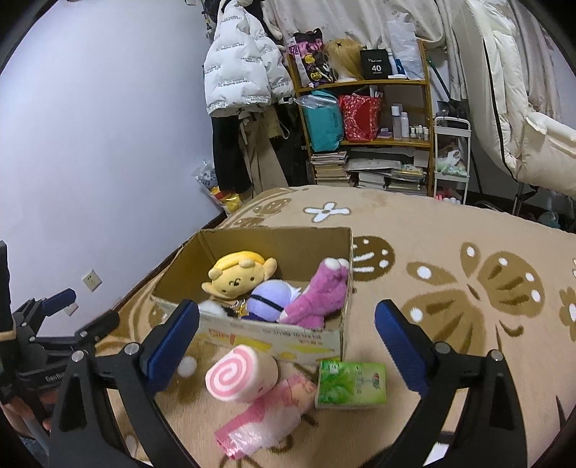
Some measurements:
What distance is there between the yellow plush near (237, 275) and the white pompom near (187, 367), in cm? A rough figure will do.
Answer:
16 cm
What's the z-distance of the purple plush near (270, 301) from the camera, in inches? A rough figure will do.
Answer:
11 in
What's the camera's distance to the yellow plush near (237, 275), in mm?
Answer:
314 mm
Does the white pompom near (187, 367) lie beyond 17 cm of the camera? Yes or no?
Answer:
yes
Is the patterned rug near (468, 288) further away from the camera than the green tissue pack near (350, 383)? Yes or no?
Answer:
yes
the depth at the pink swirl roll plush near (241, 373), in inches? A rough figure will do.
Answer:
8 in
